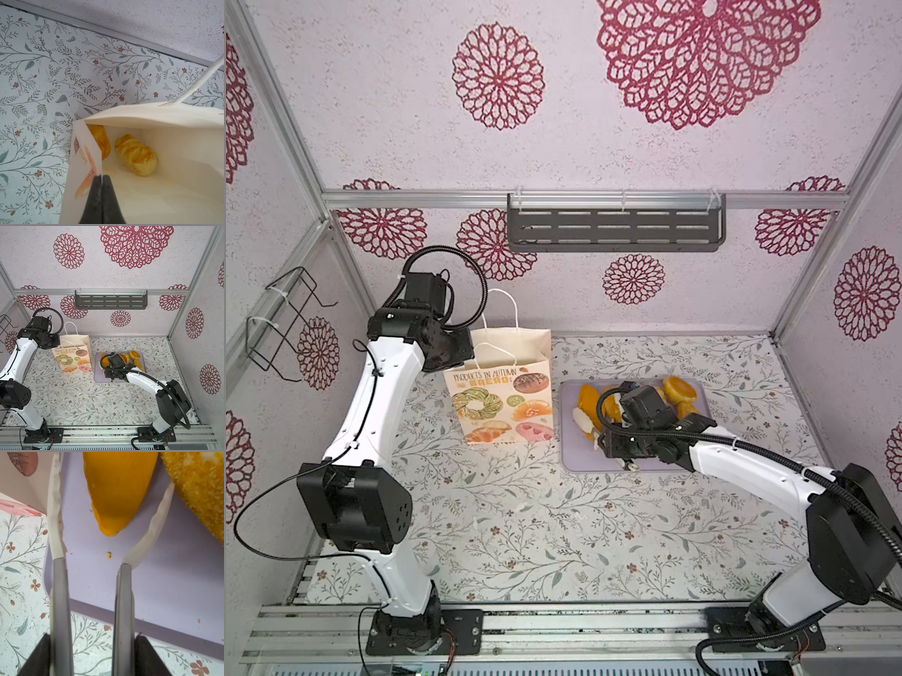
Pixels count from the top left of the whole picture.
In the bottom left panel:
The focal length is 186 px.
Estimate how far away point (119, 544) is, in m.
0.201
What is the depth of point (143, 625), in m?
0.184
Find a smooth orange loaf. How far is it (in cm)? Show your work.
Location: (119, 457)
Endpoints: (83, 458), (157, 458)
Size in pixels = 157 - 83 = 74 px
Actual size ~ 6.5 cm
Depth = focal length * actual size / size in pixels = 186 * 6.5 / 74 = 16.3 cm
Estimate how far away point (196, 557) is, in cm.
17.4
